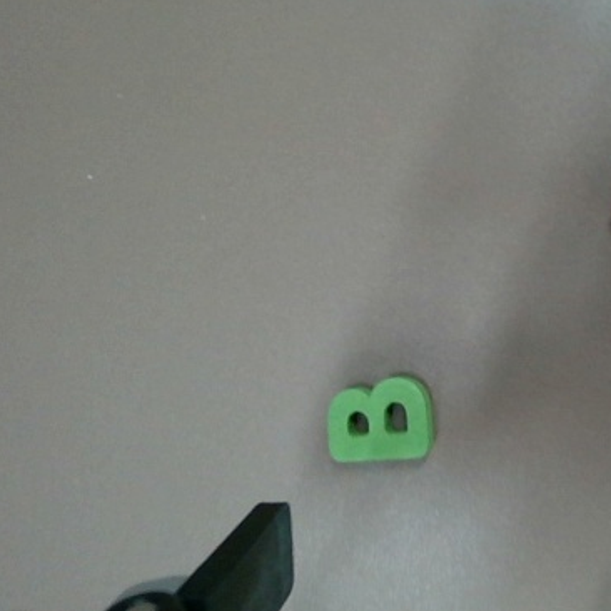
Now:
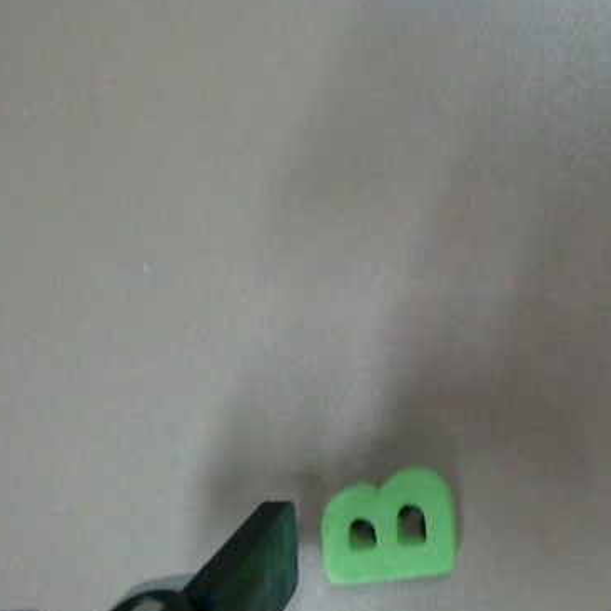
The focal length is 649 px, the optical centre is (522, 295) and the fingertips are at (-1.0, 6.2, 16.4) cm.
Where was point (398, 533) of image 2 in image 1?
[386, 424]
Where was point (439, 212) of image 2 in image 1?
[425, 176]
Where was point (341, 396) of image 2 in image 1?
[345, 319]
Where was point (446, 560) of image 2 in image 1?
[423, 446]
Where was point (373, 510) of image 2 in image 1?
[366, 405]
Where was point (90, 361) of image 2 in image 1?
[161, 286]
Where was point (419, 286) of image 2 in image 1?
[408, 233]
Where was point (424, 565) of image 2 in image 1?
[406, 449]
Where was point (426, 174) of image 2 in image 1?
[415, 145]
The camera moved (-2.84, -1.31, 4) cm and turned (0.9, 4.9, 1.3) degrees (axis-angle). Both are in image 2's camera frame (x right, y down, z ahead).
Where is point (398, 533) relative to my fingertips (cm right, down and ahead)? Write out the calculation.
In image 1: (386, 424)
Lens distortion: small
Without the rotation = (386, 424) rotated by (-0.9, -4.9, -1.3) degrees = (329, 441)
Disparity in y = 441 - 533 = -92 px
Pixels from centre = 441 - 295 = 146 px
Depth = (focal length * move down - pixels from centre * move ahead) / disparity = (649 * (-1.31) - 146 * 4) / (-92) = (-850.19 - 584) / (-92) = -1434.19 / (-92) = 15.6 cm
Right of the camera = (x - centre x) * depth / focal length = (398 - 522) * 15.6 / 649 = -3.0 cm
Down from the camera = (y - centre y) * depth / focal length = (533 - 295) * 15.6 / 649 = 5.7 cm
Offset = (right, down, depth) - fingertips = (-3.0, 5.7, 15.6) - (-1.0, 6.2, 16.4) = (-2.0, -0.5, -0.8) cm
Would closing now pinch that exact spot? yes
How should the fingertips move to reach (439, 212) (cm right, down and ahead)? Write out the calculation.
In image 1: (425, 176)
Lens distortion: small
Without the rotation = (425, 176) rotated by (-0.9, -4.9, -1.3) degrees = (365, 187)
Disparity in x = 365 - 439 = -74 px
Pixels from centre = 365 - 522 = -157 px
Depth = (focal length * move right - pixels from centre * move ahead) / disparity = (649 * (-2.84) - (-157) * 4) / (-74) = (-1843.16 - (-628)) / (-74) = -1215.16 / (-74) = 16.4 cm
Right of the camera = (x - centre x) * depth / focal length = (439 - 522) * 16.4 / 649 = -2.1 cm
Down from the camera = (y - centre y) * depth / focal length = (212 - 295) * 16.4 / 649 = -2.1 cm
Offset = (right, down, depth) - fingertips = (-2.1, -2.1, 16.4) - (-1.0, 6.2, 16.4) = (-1.1, -8.3, 0.0) cm
Would closing now pinch that exact spot? no
